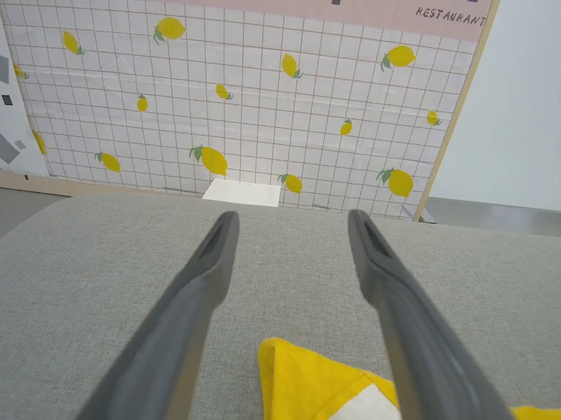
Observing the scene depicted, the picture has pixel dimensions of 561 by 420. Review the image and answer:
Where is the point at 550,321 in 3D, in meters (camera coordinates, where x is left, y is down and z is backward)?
(-0.258, 0.108, -0.264)

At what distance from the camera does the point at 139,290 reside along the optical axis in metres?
0.260

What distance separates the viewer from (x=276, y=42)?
719mm

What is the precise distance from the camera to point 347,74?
751mm

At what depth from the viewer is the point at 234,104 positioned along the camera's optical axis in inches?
31.86

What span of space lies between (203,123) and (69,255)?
0.632 meters

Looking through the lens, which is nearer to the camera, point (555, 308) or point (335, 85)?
point (555, 308)

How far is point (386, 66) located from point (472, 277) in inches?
24.62

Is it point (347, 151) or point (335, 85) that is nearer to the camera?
point (335, 85)

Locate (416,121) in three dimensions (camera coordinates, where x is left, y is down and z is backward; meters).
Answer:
(-0.391, -0.257, -0.804)

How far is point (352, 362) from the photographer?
0.710 ft

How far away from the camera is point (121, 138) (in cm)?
89.3

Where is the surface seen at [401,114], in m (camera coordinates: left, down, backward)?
(-0.344, -0.273, -0.797)

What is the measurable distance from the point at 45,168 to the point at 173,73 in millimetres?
615

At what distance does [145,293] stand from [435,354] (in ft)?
0.830

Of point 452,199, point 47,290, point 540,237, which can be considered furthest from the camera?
point 452,199

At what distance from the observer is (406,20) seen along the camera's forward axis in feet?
2.218

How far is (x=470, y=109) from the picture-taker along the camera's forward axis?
37.55 inches

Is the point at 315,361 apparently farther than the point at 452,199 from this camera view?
No

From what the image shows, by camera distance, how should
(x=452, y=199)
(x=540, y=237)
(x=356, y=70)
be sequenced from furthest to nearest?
(x=452, y=199)
(x=356, y=70)
(x=540, y=237)

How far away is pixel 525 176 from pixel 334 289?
47.86 inches

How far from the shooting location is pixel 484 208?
1.160m

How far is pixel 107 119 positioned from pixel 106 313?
0.819 meters
